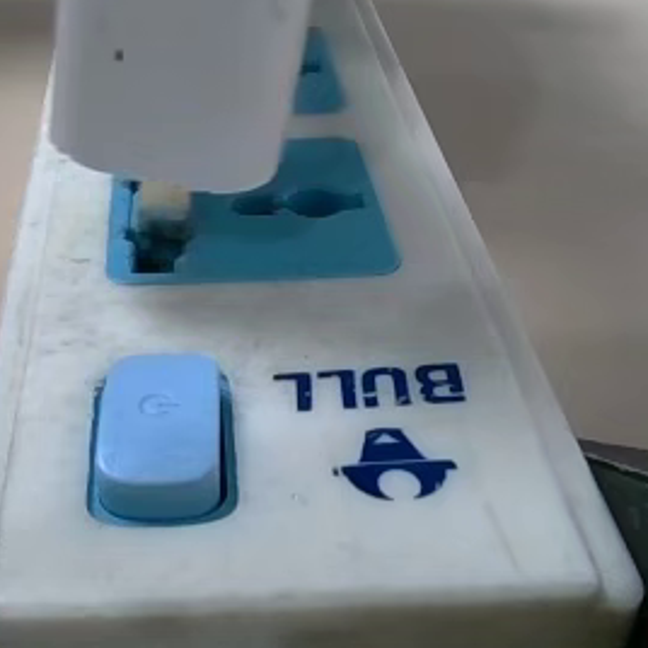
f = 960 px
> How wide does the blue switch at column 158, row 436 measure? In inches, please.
About 0.5 inches, judging by the image.
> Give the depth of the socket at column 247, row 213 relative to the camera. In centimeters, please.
Depth: 11.0 centimeters.
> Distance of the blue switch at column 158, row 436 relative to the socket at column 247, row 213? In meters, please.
That's roughly 0.041 meters.
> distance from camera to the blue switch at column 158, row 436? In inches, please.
Looks like 3.1 inches.
